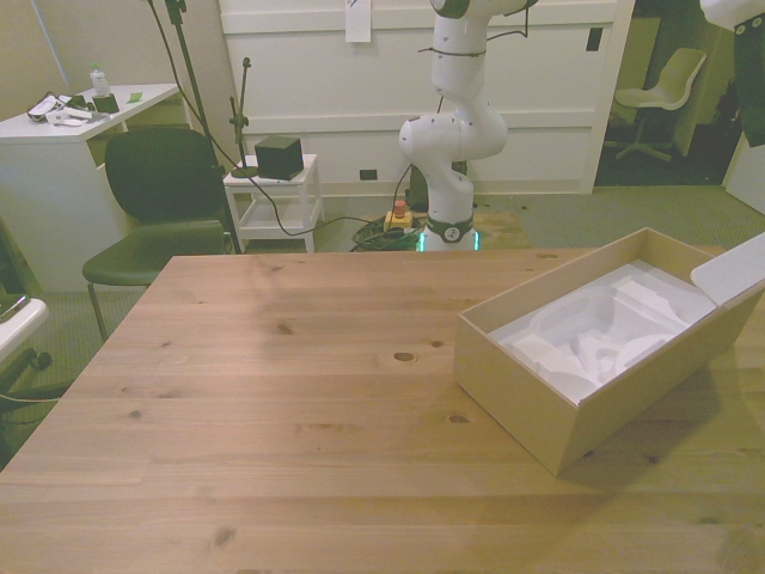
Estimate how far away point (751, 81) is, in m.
0.40
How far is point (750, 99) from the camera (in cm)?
40.2
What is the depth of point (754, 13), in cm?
38.5
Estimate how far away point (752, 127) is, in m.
0.40
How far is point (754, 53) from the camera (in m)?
0.39
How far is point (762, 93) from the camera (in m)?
0.39
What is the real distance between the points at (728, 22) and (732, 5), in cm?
2.3
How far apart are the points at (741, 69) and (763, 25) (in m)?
0.03
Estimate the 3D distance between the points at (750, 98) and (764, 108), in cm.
1.5
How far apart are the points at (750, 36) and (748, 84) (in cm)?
3.8
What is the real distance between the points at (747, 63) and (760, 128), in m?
0.06
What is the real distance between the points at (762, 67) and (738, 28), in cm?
4.2
